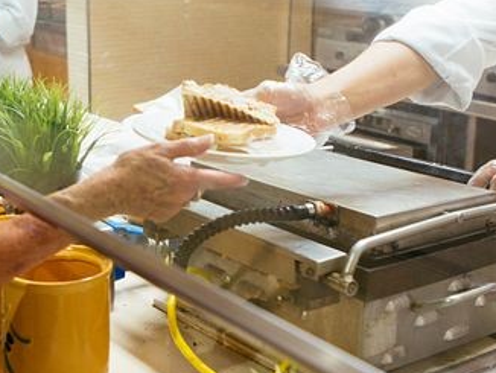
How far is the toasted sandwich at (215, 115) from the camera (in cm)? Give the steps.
Endpoints: (181, 100), (279, 122)
True size ≈ 14.2 cm
Size in the image = √((279 − 181)² + (122 − 100)²) = 100 px
Focal length ≈ 900 px
Depth = focal length × true size / size in the image = 900 × 14.2 / 100 = 127.8 cm
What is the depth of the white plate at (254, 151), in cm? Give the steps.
Endpoints: (125, 125), (316, 149)
True size ≈ 27.1 cm
Size in the image = √((316 − 125)² + (149 − 125)²) = 193 px
Depth = focal length × true size / size in the image = 900 × 27.1 / 193 = 126.4 cm
